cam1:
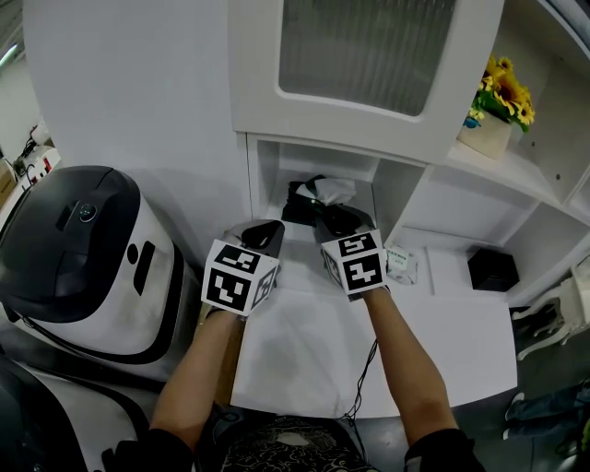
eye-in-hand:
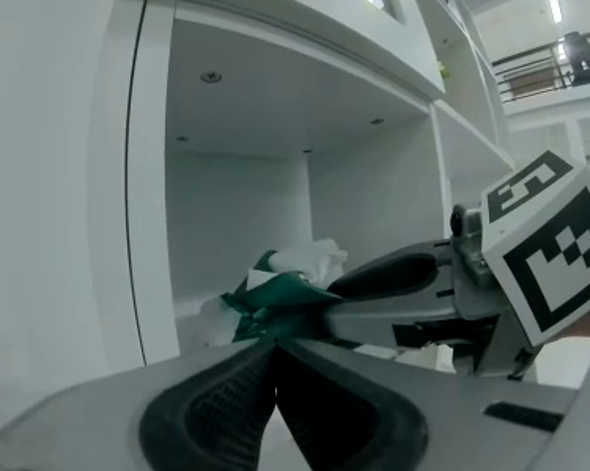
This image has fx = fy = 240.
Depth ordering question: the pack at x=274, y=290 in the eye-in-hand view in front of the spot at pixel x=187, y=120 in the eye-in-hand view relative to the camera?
yes
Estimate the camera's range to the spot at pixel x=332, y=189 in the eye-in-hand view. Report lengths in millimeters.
It's about 370 millimetres away.
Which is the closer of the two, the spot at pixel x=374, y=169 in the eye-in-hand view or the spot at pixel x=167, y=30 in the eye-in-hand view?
The spot at pixel x=167, y=30 in the eye-in-hand view is in front.
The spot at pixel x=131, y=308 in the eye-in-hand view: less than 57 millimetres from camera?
no
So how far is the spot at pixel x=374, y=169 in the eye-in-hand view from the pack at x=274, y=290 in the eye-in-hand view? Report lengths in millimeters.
Around 219 millimetres.
